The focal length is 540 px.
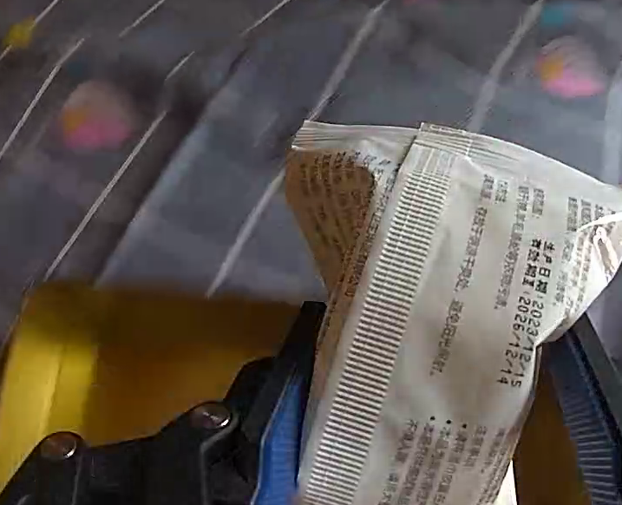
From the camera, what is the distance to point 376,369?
10.2 cm

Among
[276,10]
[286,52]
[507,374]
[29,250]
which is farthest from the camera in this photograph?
[276,10]

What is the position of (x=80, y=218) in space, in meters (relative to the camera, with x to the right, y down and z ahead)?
(-0.155, -0.017, 0.333)

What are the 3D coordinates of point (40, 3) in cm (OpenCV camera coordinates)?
(-28.4, -22.5, 43.9)

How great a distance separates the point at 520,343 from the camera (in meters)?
0.097

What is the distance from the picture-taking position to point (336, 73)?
36.4 centimetres

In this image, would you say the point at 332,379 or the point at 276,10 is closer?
the point at 332,379

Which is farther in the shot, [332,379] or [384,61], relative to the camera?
[384,61]

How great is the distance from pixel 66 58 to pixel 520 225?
0.395 m

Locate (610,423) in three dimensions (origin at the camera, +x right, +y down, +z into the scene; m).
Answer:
(0.046, 0.029, 0.073)

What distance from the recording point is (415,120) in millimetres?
355

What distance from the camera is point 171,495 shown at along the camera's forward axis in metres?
0.068

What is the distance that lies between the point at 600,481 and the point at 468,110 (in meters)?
0.330

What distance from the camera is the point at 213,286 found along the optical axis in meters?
0.311

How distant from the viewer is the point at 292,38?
0.363 metres

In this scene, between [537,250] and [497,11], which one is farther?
[497,11]

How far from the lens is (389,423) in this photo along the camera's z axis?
10.0 centimetres

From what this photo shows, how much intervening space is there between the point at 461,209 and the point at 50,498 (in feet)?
0.303

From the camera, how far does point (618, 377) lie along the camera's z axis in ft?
0.269

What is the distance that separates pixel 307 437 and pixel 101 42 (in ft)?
1.262

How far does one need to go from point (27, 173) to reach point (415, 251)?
0.337 metres

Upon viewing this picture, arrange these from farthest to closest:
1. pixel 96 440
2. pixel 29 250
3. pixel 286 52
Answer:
pixel 286 52 → pixel 29 250 → pixel 96 440

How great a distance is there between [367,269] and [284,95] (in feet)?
0.915
